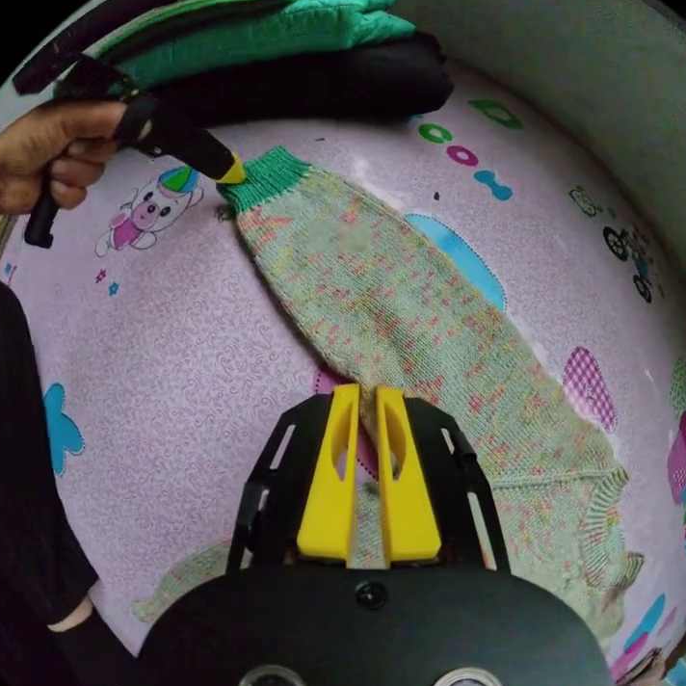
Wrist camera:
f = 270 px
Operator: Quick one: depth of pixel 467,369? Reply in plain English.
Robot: From the lens, pixel 467,369 is about 17.5 cm away.
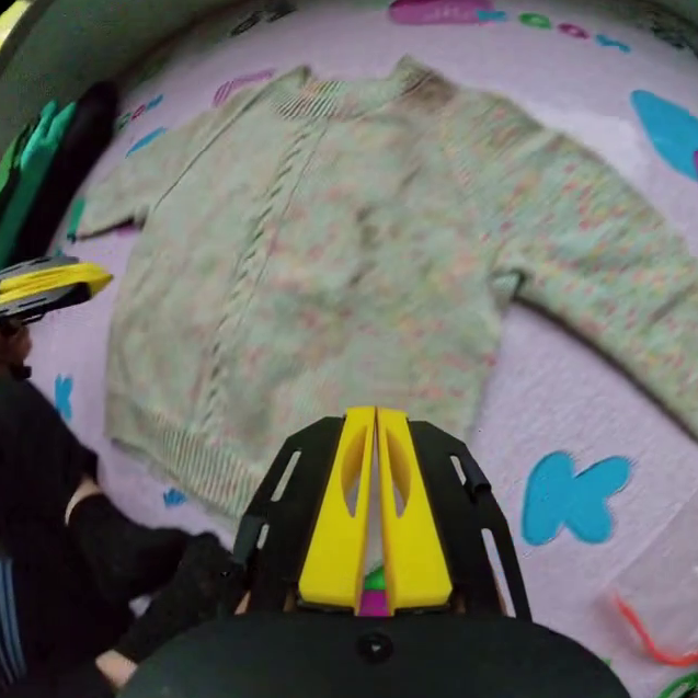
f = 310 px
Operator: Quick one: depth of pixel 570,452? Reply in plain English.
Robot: From the lens, pixel 570,452 is about 16.0 cm away.
